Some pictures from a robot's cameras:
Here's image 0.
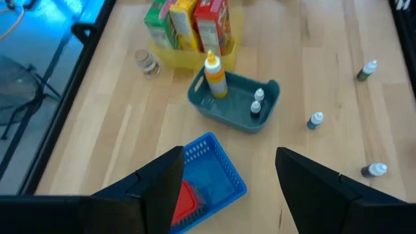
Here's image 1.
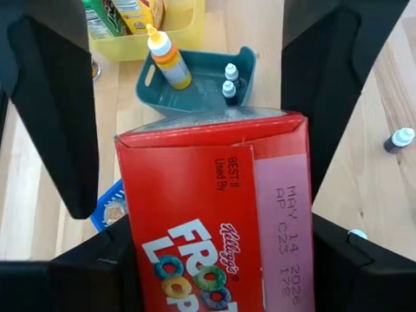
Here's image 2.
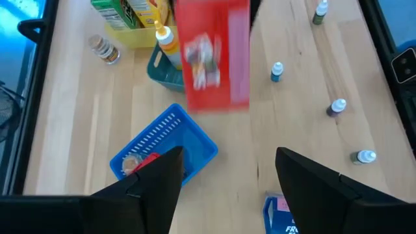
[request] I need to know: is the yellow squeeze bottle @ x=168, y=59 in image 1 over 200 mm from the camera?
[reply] Yes.
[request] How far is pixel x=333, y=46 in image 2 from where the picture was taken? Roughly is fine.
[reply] 388 mm.
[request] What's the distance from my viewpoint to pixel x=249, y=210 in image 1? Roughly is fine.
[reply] 65 mm.
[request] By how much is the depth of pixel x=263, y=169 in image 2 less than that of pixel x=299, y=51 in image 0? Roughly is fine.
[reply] 106 mm.
